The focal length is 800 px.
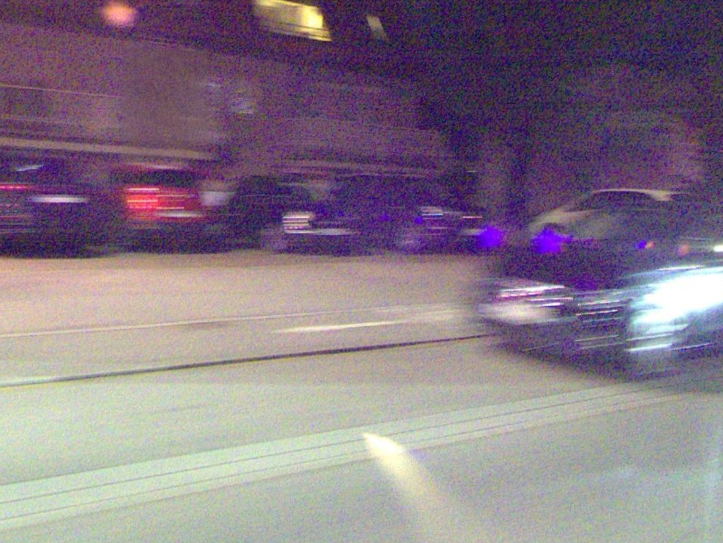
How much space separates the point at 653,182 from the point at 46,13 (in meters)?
17.5

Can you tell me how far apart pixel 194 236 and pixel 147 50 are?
9.27 metres

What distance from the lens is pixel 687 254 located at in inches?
300

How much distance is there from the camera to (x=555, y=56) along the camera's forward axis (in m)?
19.4

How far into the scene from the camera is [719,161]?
22354 mm

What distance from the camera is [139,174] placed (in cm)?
1326

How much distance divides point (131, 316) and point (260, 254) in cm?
596

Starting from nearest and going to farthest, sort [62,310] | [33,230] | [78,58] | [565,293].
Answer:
[565,293] → [62,310] → [33,230] → [78,58]

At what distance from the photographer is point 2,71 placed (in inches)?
746

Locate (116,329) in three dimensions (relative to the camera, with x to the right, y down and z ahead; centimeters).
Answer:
(-227, 52, 721)

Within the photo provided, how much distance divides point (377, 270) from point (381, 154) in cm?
1325

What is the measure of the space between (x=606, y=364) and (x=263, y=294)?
4.11 meters

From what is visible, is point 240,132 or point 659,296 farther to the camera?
point 240,132

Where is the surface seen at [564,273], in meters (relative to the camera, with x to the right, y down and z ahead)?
(1.73, 0.01, 7.25)

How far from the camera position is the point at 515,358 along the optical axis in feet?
24.3

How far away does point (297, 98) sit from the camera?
81.4 ft

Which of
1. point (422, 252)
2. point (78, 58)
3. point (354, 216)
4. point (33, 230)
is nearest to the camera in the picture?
point (33, 230)

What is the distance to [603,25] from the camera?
66.4 ft

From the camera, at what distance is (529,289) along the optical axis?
7.42 metres

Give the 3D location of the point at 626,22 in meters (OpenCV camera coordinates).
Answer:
(6.94, -6.35, 21.76)

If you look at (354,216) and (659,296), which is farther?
(354,216)

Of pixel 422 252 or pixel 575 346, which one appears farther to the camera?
pixel 422 252

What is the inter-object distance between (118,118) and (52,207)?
9931 millimetres
